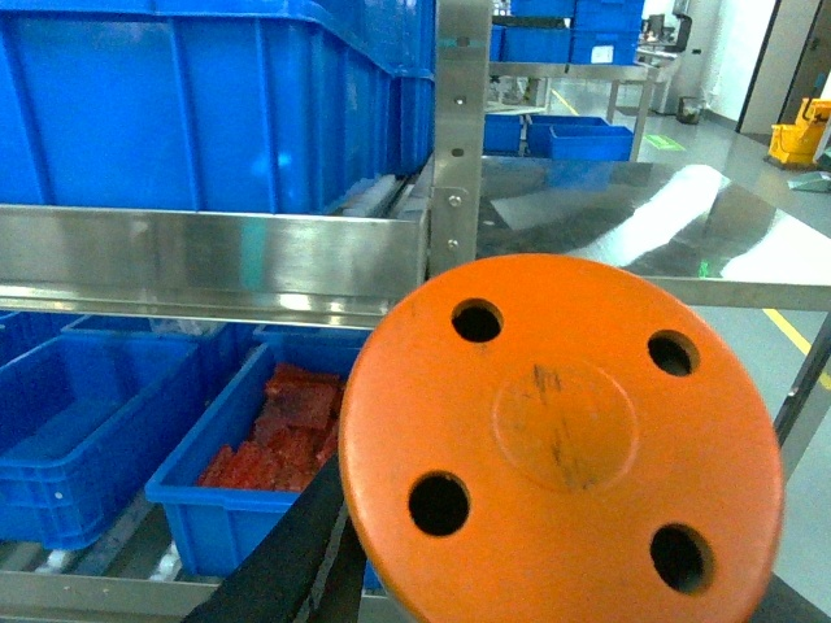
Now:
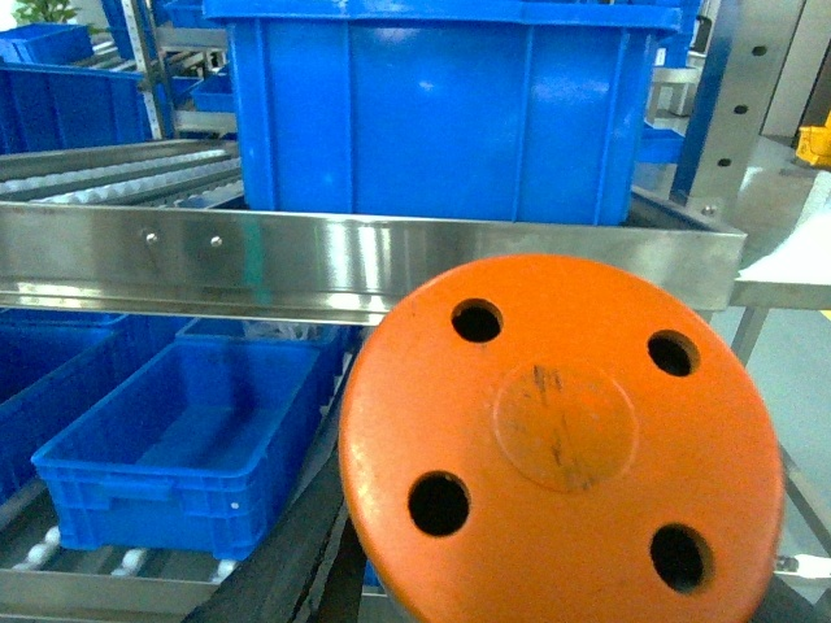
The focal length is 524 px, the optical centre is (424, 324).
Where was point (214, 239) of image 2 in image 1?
out of view
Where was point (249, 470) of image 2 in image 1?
[67, 460]
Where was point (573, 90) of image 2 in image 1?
[226, 80]
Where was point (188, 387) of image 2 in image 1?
[73, 381]
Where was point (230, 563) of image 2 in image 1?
[62, 554]
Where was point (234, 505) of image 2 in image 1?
[58, 495]
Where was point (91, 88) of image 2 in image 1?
out of view
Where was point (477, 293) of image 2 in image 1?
moved
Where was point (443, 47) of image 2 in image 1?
[92, 39]
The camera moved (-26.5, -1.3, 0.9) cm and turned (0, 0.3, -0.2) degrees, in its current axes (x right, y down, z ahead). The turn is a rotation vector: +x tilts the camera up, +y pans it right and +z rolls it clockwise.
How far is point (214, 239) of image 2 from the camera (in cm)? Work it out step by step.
In image 1: out of view, so can't triangulate
Depth by eye ≈ 43.5 cm
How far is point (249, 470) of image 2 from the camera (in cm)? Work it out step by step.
In image 1: (67, 460)
Lens distortion: small
With the camera's turn undone = (67, 460) rotated by (0, -0.3, 0.2) degrees = (62, 459)
Shift in x = 62 - 249 = -187 px
Pixels from centre = 62 - 424 = -362 px
Depth = (focal length · move right - pixels from centre · move ahead) / shift = (524 · (-26.5) - (-362) · 0.9) / (-187) = (-13886 - (-325.8)) / (-187) = -13560.2 / (-187) = 72.5 cm
